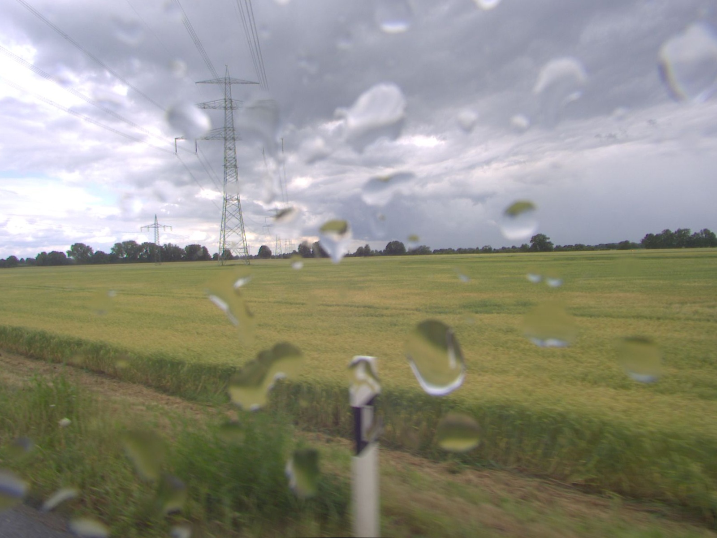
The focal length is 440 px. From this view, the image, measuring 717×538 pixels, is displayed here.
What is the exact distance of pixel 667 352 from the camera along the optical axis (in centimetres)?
980

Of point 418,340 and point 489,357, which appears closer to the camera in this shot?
point 489,357

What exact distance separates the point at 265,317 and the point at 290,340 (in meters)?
5.36

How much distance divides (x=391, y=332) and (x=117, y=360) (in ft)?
23.7

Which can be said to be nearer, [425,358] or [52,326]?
[425,358]

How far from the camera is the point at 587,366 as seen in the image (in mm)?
8785

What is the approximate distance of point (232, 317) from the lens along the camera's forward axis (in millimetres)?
17102

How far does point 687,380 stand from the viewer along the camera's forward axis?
7701 mm

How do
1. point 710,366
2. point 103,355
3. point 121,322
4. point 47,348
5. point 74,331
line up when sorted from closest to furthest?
point 710,366 → point 103,355 → point 47,348 → point 74,331 → point 121,322

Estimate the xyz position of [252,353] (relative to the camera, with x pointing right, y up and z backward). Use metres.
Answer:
(-2.38, -1.82, -9.79)

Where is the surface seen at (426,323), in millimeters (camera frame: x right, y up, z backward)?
(2249, -1733, -14760)

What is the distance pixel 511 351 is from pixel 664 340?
4.07 metres

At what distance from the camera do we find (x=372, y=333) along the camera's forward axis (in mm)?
12726

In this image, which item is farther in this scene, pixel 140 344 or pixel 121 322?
pixel 121 322

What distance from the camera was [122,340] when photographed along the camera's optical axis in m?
11.4

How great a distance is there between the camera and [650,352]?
9.87m

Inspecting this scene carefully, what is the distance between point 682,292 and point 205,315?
81.3 ft

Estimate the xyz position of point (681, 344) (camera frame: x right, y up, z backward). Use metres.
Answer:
(7.78, -1.74, -10.90)

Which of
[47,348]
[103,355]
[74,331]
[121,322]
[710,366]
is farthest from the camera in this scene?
[121,322]

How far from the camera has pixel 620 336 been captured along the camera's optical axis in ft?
39.0

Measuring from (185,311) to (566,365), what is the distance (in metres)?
15.7

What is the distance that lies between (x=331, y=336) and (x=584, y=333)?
7.02 meters

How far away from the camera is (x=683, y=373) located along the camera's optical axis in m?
8.10
